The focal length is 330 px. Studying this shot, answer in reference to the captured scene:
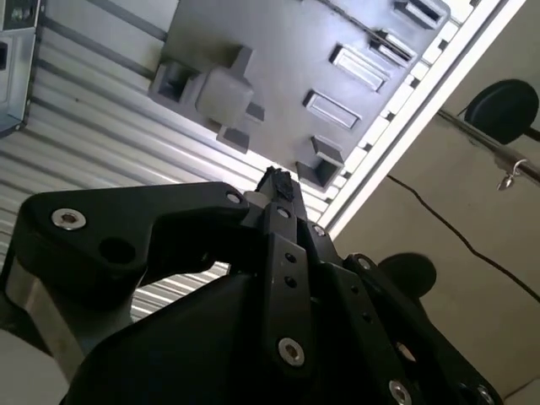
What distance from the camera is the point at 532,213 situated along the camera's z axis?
1.385 m

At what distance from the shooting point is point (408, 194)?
131.1cm

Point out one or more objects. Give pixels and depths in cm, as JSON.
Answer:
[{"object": "grey plastic tray", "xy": [254, 43], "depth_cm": 30.7}]

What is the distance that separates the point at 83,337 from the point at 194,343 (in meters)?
0.020

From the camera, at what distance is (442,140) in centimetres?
118.9

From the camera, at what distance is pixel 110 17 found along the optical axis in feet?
0.986

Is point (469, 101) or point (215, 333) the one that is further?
point (469, 101)

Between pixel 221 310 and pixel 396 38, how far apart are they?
29.7 centimetres

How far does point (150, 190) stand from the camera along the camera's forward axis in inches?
3.57

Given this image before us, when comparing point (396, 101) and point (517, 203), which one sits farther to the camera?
point (517, 203)

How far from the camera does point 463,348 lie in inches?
74.79

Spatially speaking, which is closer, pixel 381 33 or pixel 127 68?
pixel 381 33

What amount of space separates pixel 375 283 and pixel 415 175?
128.0 cm

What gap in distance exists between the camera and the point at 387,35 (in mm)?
285

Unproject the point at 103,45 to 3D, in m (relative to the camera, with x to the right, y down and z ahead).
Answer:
(-0.157, -0.148, 0.313)

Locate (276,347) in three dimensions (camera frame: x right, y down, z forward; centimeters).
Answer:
(0.1, 2.7, 6.2)

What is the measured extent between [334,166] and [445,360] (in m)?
0.273

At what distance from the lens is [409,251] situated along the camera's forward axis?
58.18 inches
